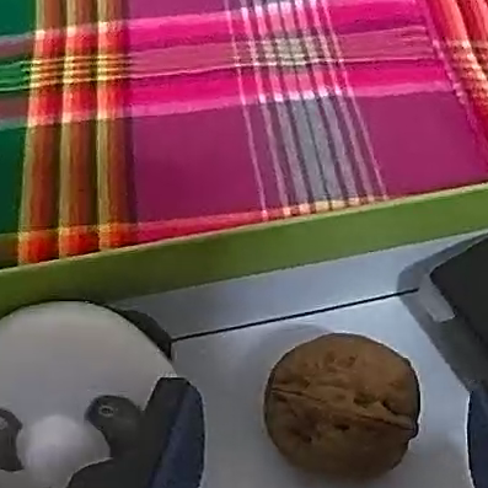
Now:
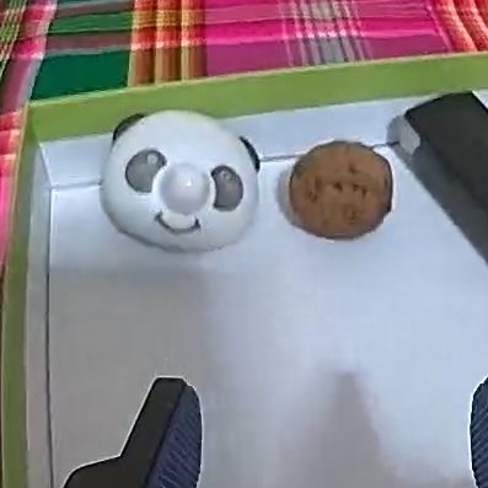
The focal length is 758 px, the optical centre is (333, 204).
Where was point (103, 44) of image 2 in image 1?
out of view
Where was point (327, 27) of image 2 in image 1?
[300, 81]
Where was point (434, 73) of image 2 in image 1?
[470, 208]
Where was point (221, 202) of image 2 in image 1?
hidden
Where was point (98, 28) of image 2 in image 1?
out of view
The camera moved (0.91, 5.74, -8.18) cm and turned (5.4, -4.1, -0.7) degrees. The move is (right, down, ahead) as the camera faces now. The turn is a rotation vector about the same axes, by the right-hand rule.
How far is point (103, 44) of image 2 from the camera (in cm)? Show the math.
Match in image 1: out of view, so can't triangulate
Estimated depth ≈ 28.9 cm
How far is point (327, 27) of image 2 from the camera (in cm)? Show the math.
Match in image 1: (300, 81)
Lens distortion: small
Corrected for the turn = (300, 81) rotated by (-5.4, 4.1, 0.7) degrees = (355, 153)
Shift in y = 153 - 27 = 126 px
Pixels from centre = 153 - 204 = -51 px
Depth = (focal length * move down - pixels from centre * move ahead) / shift = (758 * 5.74 - (-51) * (-8.18)) / 126 = (4350.92 - 417.18) / 126 = 3933.74 / 126 = 31.2 cm
